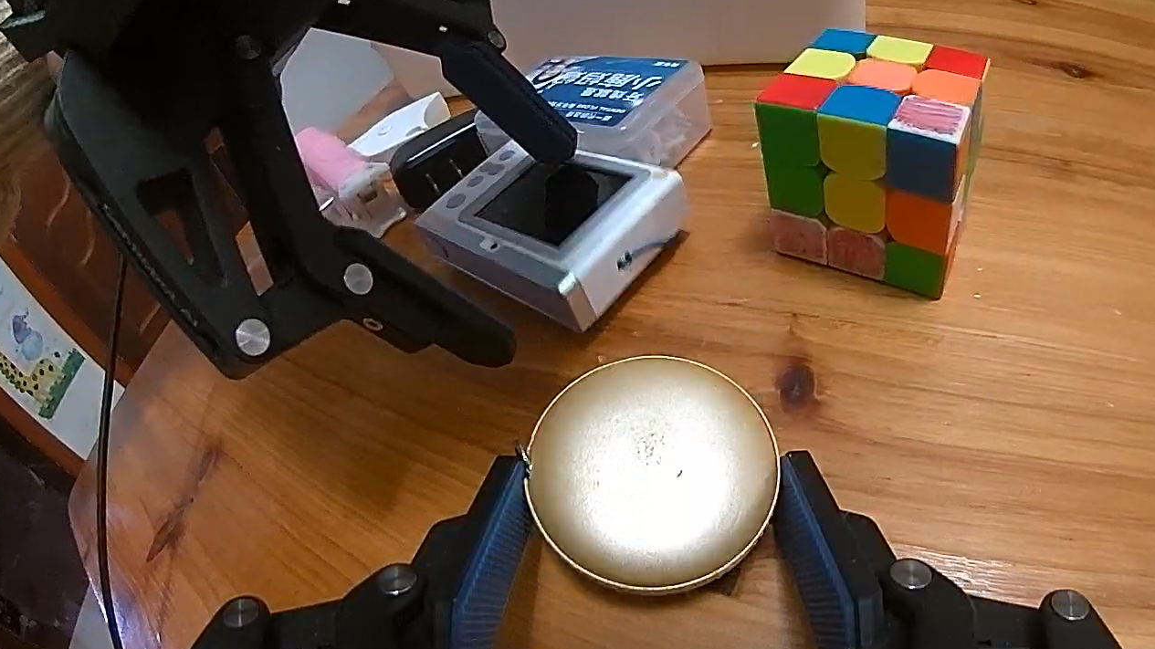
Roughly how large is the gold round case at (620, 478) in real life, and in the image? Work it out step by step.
True size ~ 5.0 cm
Edge pixels: (525, 486), (779, 465)
Size in pixels = sqrt((779 - 525)**2 + (486 - 465)**2) = 255 px
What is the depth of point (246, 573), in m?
0.134
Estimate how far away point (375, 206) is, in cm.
22.4
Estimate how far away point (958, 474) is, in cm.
11.1
